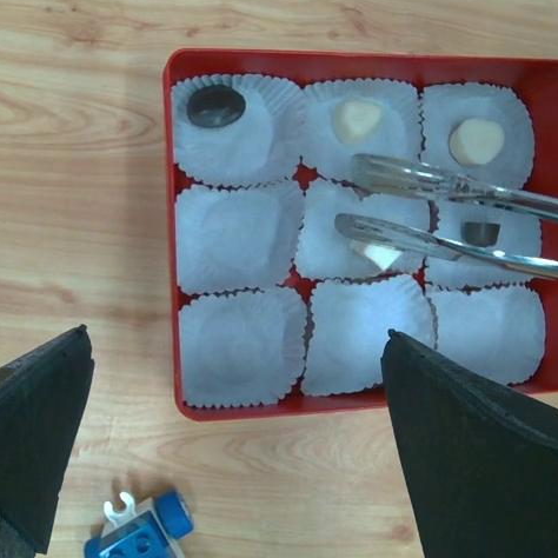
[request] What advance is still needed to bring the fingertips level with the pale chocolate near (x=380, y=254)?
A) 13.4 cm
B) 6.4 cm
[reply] A)
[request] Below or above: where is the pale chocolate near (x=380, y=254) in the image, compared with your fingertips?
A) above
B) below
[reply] A)
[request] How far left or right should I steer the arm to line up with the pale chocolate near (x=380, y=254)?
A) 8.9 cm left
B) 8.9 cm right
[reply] B)
